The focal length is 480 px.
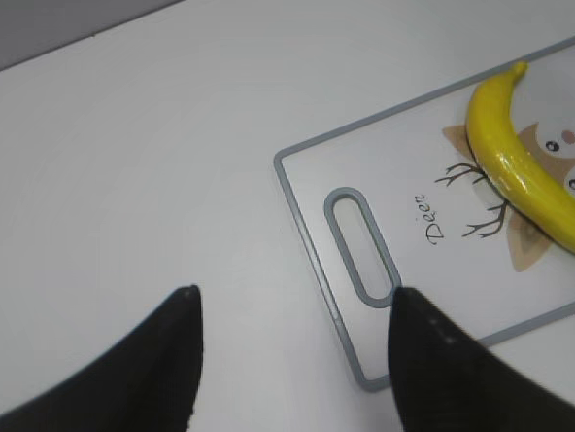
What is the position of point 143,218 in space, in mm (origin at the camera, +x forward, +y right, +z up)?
(461, -139, -2)

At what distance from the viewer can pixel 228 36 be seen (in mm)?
500

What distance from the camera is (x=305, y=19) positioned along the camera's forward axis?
49.4cm

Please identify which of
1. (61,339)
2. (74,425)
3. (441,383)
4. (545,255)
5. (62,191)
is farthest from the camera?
(62,191)

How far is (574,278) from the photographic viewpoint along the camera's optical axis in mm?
402

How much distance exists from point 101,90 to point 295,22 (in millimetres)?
217

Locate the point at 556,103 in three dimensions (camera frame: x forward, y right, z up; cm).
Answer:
(43.8, 24.6, 10.3)

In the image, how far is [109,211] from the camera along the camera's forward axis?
466 mm

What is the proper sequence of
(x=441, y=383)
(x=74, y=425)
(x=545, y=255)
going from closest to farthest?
(x=74, y=425)
(x=441, y=383)
(x=545, y=255)

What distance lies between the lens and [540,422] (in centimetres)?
6.7

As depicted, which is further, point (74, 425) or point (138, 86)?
point (138, 86)

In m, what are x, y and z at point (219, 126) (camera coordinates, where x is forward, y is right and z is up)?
(0.476, -0.069, 0.090)

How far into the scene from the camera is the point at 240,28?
1.642ft

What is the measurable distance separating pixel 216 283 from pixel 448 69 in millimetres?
303

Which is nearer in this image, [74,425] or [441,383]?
[74,425]

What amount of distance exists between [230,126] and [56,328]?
0.249m

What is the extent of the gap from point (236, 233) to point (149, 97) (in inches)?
6.88

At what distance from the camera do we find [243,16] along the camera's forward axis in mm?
504

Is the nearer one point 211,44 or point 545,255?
point 545,255

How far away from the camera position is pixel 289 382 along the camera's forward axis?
411mm

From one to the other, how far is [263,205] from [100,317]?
180 millimetres

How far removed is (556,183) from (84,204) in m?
0.426

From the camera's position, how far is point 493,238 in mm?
415
